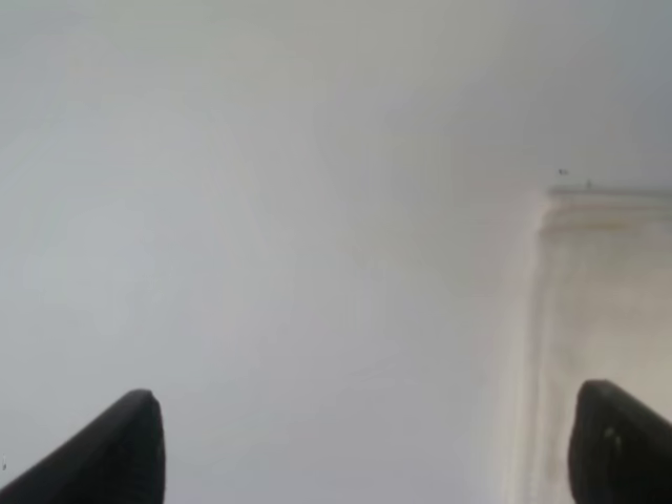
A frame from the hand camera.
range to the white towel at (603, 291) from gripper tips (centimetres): 10.3
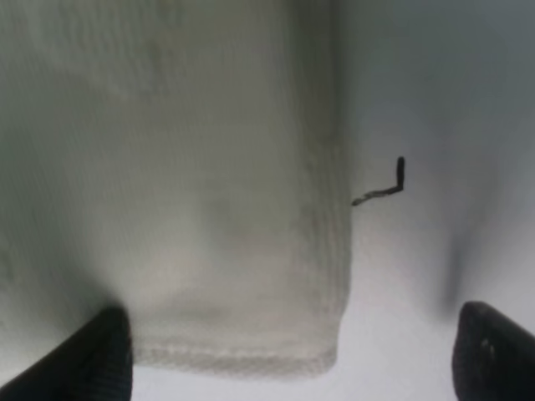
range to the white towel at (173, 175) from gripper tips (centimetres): 4.6
